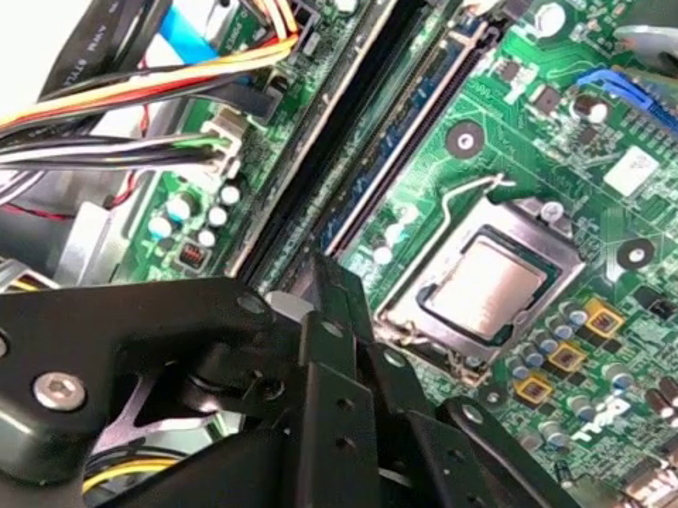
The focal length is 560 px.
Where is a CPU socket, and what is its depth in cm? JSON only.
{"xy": [476, 289], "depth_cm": 19.9}
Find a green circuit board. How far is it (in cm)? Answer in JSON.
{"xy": [627, 184], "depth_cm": 18.1}
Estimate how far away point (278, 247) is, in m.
0.195
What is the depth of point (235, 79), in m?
0.139
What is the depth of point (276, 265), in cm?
19.9
